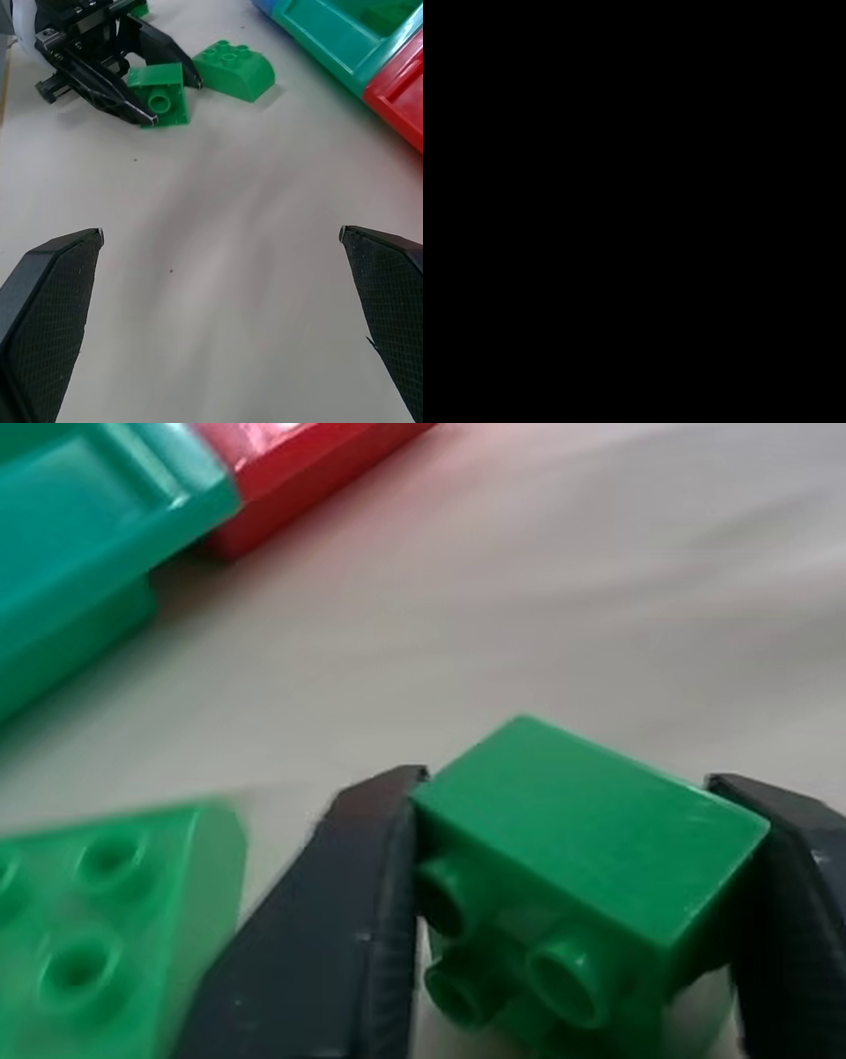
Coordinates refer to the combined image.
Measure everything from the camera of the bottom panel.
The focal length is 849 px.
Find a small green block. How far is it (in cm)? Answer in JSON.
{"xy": [590, 873], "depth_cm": 8.3}
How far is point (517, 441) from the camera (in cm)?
24.9
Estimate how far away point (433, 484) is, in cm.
23.4
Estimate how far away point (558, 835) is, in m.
0.089
